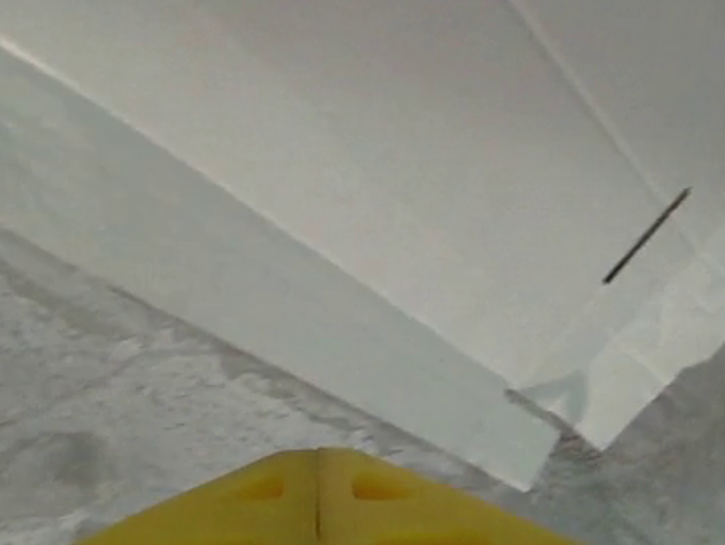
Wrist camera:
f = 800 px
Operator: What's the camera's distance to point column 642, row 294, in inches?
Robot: approx. 10.9 inches
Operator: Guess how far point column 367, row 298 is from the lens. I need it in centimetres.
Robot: approx. 21.2 centimetres
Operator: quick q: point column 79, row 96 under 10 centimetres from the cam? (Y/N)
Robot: N
